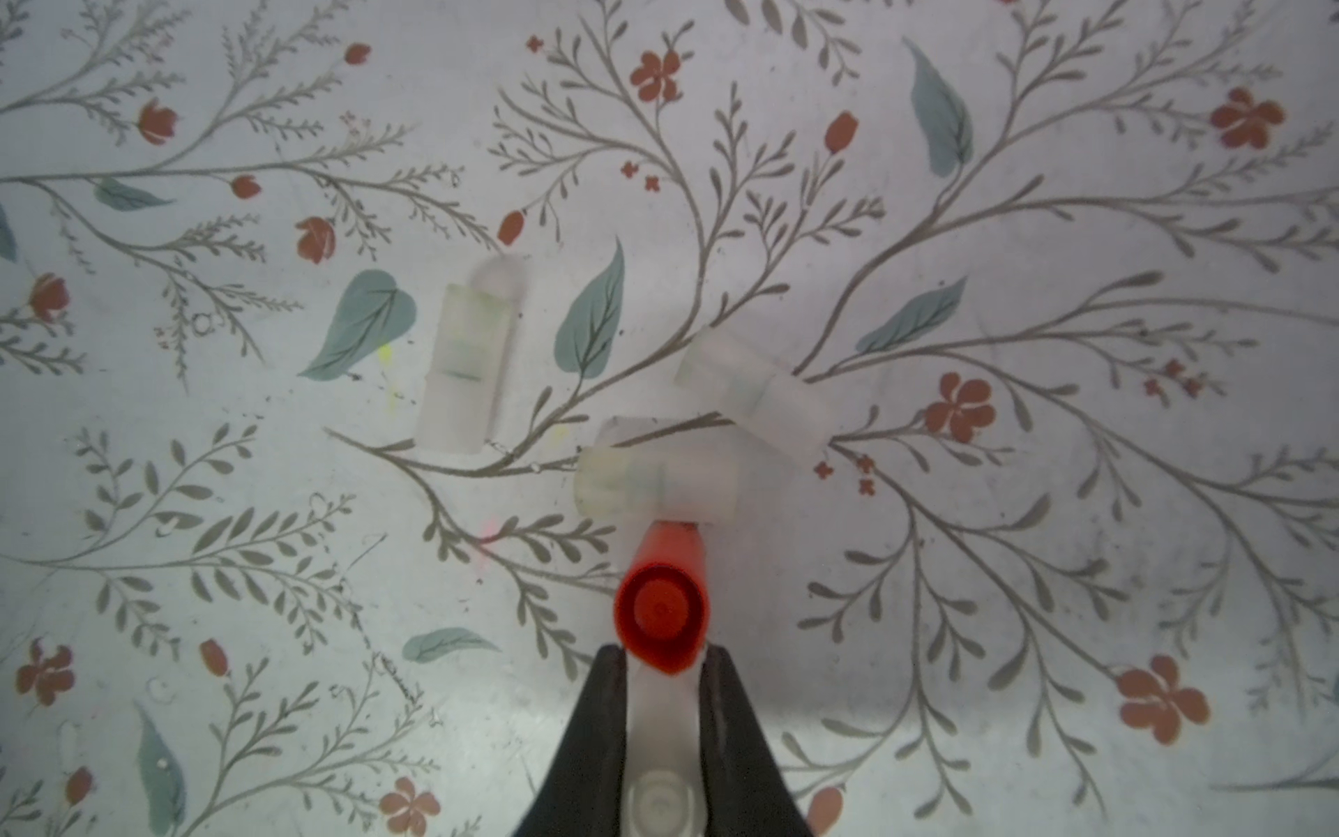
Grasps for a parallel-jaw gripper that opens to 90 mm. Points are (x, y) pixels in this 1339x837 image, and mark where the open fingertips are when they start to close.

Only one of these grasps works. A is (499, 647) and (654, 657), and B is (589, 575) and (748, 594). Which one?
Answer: B

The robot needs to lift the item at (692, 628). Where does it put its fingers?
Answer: [[587, 543], [753, 582]]

